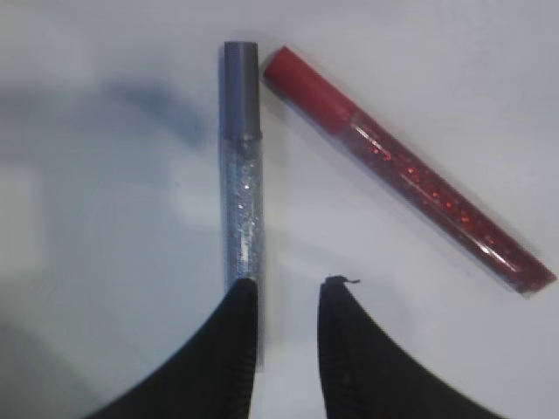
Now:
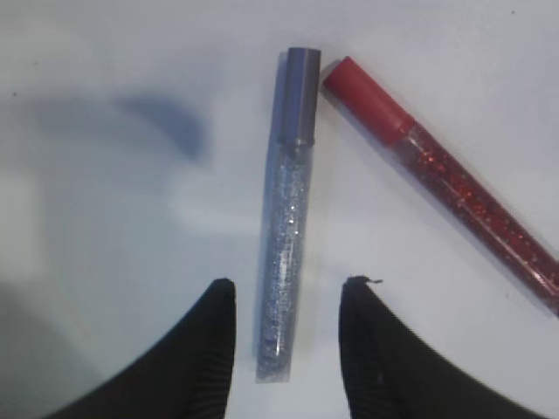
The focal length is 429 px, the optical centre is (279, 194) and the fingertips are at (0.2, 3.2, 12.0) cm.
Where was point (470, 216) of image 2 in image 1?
[420, 199]
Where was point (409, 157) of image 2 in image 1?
[356, 144]
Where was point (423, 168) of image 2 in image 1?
[370, 154]
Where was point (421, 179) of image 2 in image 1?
[369, 165]
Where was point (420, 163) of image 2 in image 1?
[367, 150]
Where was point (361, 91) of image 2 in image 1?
[300, 81]
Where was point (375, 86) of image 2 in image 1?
[314, 75]
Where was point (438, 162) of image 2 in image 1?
[384, 147]
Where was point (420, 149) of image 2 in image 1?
[365, 136]
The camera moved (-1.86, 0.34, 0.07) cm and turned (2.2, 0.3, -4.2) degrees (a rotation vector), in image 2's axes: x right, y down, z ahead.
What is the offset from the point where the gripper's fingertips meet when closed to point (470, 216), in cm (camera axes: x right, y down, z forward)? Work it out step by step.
Same point in image 1: (420, 199)
Lens distortion: small
With the camera's turn undone = (420, 199) rotated by (-2.2, -0.3, 4.2) degrees = (416, 226)
Shift in x = 416 - 470 = -54 px
Pixels from centre = 416 - 279 = 137 px
Depth = (focal length · move right - pixels from centre · move ahead) / shift = (429 · (-1.86) - 137 · 0.07) / (-54) = (-797.94 - 9.59) / (-54) = -807.53 / (-54) = 15.0 cm
Right of the camera = (x - centre x) · depth / focal length = (470 - 279) · 15.0 / 429 = 6.7 cm
Down from the camera = (y - centre y) · depth / focal length = (216 - 194) · 15.0 / 429 = 0.8 cm
From the fingertips = (right, down, depth) - fingertips = (6.7, 0.8, 15.0) - (0.2, 3.2, 12.0) = (6.5, -2.4, 3.0) cm
Between the fingers? no
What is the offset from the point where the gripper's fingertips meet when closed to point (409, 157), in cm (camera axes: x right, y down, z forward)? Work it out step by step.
Same point in image 1: (356, 144)
Lens distortion: small
With the camera's turn undone = (356, 144) rotated by (-2.2, -0.3, 4.2) degrees = (356, 166)
Shift in x = 356 - 409 = -53 px
Pixels from centre = 356 - 279 = 77 px
Depth = (focal length · move right - pixels from centre · move ahead) / shift = (429 · (-1.86) - 77 · 0.07) / (-53) = (-797.94 - 5.39) / (-53) = -803.33 / (-53) = 15.2 cm
Right of the camera = (x - centre x) · depth / focal length = (409 - 279) · 15.2 / 429 = 4.6 cm
Down from the camera = (y - centre y) · depth / focal length = (157 - 194) · 15.2 / 429 = -1.3 cm
From the fingertips = (right, down, depth) - fingertips = (4.6, -1.3, 15.2) - (0.2, 3.2, 12.0) = (4.4, -4.5, 3.2) cm
Between the fingers? no
